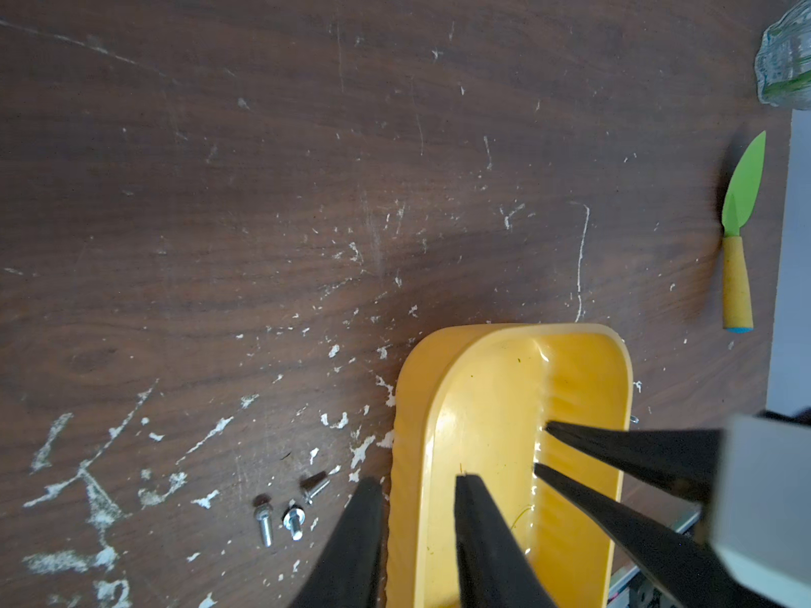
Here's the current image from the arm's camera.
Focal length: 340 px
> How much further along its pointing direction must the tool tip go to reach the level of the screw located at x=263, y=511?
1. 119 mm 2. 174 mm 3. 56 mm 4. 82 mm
3.
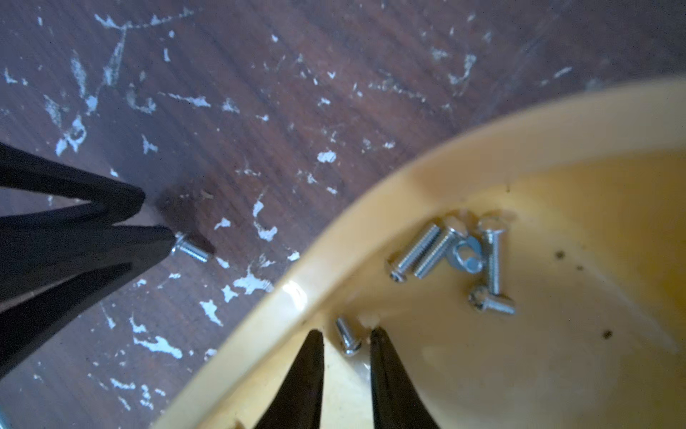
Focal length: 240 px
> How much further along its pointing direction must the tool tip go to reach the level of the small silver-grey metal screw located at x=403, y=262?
8 mm
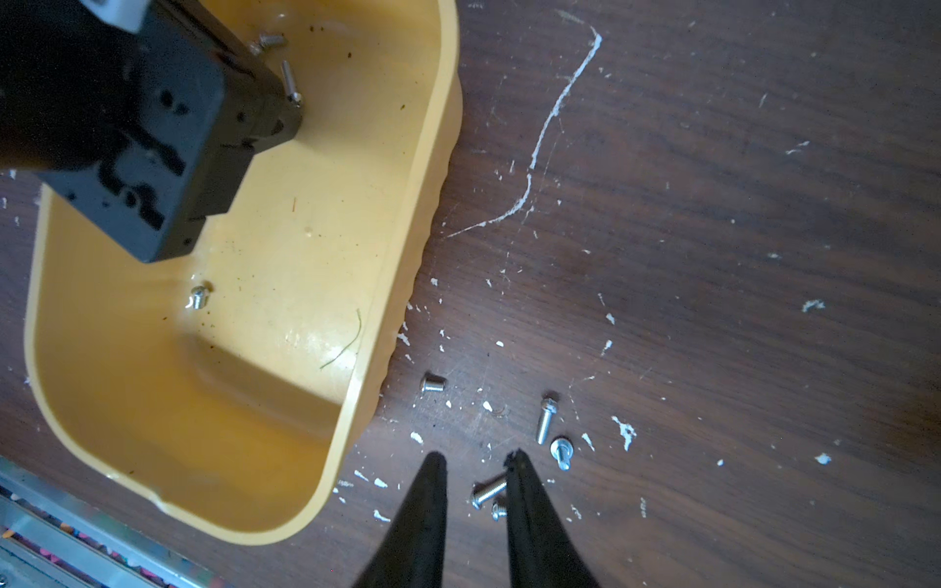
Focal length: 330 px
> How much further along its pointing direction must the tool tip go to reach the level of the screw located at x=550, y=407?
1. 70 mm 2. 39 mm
1.
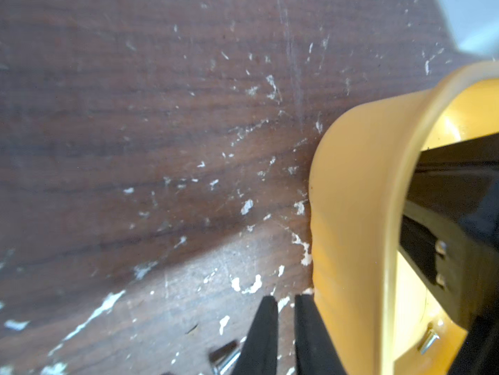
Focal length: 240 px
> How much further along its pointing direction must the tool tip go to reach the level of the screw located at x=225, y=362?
8 mm
